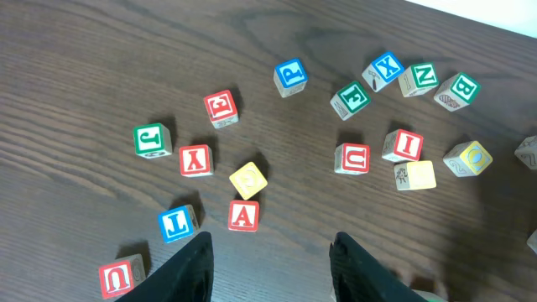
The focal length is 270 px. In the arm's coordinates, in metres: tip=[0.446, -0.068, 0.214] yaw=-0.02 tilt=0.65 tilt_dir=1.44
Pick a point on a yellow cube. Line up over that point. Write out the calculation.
Yellow cube: pixel (248, 180)
Going straight down, the gripper lands at: (254, 218)
Error right in the picture ≈ -0.007 m
Error up in the picture ≈ 0.039 m
Picture right, in the arm's axes = (cos(yaw), sin(yaw)) = (cos(-0.02), sin(-0.02)) = (1.000, -0.020)
Picture up, in the arm's axes = (-sin(yaw), cos(yaw)) = (0.020, 1.000)
Move = error right * picture right + error up * picture up = -0.007 * (1.000, -0.020) + 0.039 * (0.020, 1.000) = (-0.006, 0.039) m
Goal = tip + move = (0.446, -0.068) + (-0.006, 0.039) = (0.440, -0.029) m
Distance to move = sqrt((-0.006)^2 + 0.039^2) = 0.039 m
Lined up before the move (within 0.02 m)? 0.039 >= 0.02, so no
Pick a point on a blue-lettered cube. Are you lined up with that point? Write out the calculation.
Blue-lettered cube: pixel (178, 221)
Going straight down, the gripper lands at: (254, 218)
Error right in the picture ≈ -0.076 m
Error up in the picture ≈ -0.004 m
Picture right, in the arm's axes = (cos(yaw), sin(yaw)) = (cos(-0.02), sin(-0.02)) = (1.000, -0.020)
Picture up, in the arm's axes = (-sin(yaw), cos(yaw)) = (0.020, 1.000)
Move = error right * picture right + error up * picture up = -0.076 * (1.000, -0.020) + (-0.004) * (0.020, 1.000) = (-0.076, -0.002) m
Goal = tip + move = (0.446, -0.068) + (-0.076, -0.002) = (0.370, -0.070) m
Distance to move = sqrt((-0.076)^2 + (-0.002)^2) = 0.076 m
Lined up (within 0.02 m)? 0.076 >= 0.02, so no
